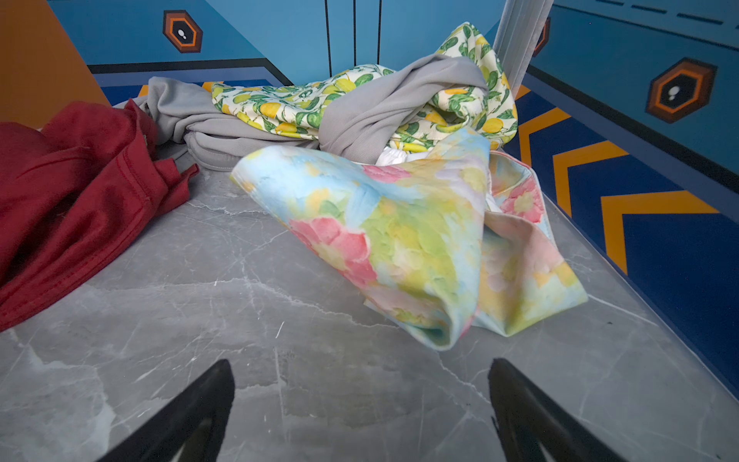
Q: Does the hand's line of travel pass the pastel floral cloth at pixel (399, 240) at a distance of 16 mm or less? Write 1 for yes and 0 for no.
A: 0
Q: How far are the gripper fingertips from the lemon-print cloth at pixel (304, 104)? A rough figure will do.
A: approx. 266 mm
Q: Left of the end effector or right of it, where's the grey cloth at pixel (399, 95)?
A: right
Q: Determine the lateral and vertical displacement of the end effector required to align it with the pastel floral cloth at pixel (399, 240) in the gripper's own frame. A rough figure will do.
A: 18 mm to the right / 33 mm up
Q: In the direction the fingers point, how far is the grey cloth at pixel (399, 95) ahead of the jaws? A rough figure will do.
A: approx. 187 mm
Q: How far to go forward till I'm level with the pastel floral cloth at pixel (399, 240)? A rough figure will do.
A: approx. 33 mm
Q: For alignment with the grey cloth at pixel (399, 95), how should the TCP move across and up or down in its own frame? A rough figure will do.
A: 37 mm to the right / 79 mm up
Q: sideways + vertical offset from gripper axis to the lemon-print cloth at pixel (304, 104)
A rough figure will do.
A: 59 mm to the left / 69 mm up
